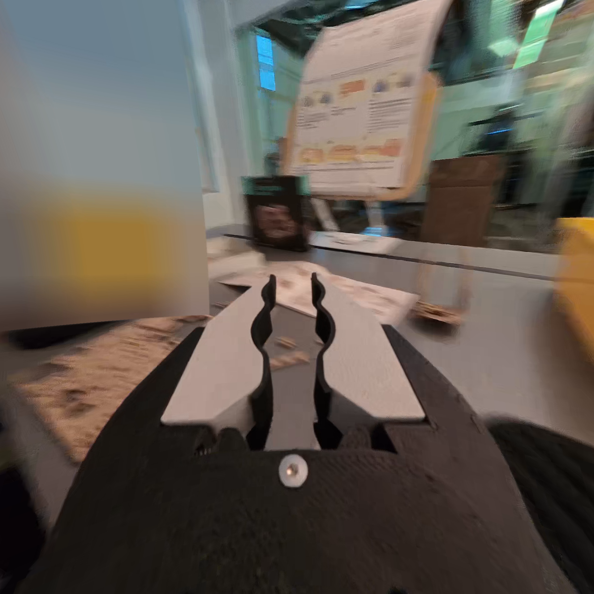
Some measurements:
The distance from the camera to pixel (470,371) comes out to 23.7 centimetres.
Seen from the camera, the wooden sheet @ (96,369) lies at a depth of 26.2 centimetres.
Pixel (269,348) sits 28.4 centimetres from the camera.
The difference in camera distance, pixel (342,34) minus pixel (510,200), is -393.4 centimetres.
